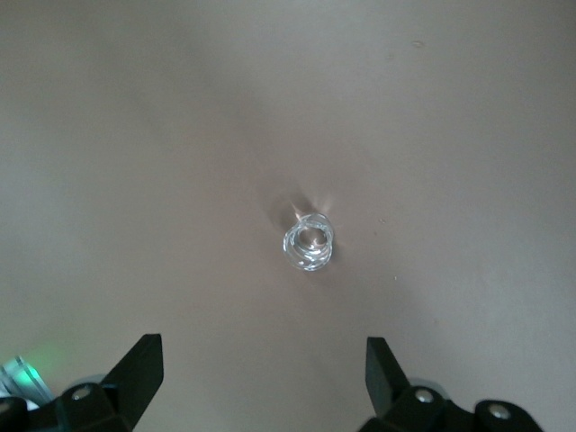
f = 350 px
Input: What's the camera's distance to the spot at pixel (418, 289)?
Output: 387 millimeters.
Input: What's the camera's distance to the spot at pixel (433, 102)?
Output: 343 millimeters.
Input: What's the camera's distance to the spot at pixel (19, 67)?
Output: 420 millimeters.
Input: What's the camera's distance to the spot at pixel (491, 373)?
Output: 392 millimeters.
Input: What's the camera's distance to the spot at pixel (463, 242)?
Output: 367 millimeters.
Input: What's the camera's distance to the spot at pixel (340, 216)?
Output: 386 millimeters.
